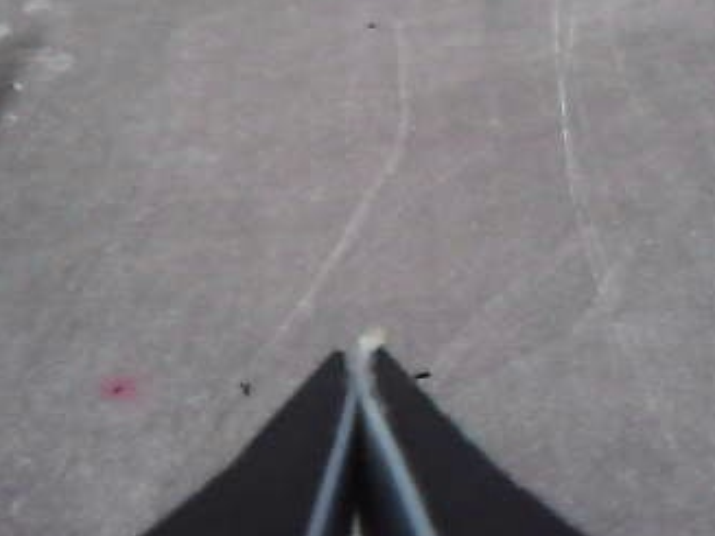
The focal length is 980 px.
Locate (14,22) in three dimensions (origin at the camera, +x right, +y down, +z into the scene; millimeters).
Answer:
(-175, -125, 495)

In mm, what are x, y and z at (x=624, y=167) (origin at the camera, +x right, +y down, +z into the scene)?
(105, -40, 386)

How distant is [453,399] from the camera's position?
0.960ft

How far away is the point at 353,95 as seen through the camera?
1.422 feet

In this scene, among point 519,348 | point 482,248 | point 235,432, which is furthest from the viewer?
point 482,248

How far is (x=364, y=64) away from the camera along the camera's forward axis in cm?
45.6

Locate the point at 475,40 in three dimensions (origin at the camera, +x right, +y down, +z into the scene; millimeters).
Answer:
(58, -111, 474)

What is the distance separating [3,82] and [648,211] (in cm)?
28.9

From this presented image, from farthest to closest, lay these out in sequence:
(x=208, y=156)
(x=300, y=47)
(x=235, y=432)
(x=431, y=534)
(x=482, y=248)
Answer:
(x=300, y=47) > (x=208, y=156) > (x=482, y=248) > (x=235, y=432) > (x=431, y=534)

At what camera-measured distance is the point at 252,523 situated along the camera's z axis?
8.6 cm

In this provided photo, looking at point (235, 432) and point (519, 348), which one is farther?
point (519, 348)

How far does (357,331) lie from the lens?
0.32 metres

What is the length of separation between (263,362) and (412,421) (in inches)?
7.90

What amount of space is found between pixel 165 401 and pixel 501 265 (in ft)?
0.40

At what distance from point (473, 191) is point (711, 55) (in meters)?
0.16

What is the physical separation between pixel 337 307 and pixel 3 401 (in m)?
0.10

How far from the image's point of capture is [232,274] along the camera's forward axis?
337mm

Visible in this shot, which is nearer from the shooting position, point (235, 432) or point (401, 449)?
point (401, 449)

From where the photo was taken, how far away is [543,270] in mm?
337

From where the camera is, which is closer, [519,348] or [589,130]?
[519,348]

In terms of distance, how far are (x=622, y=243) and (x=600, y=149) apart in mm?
61

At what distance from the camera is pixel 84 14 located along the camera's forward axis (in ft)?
1.65

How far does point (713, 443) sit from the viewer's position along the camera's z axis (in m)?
0.28
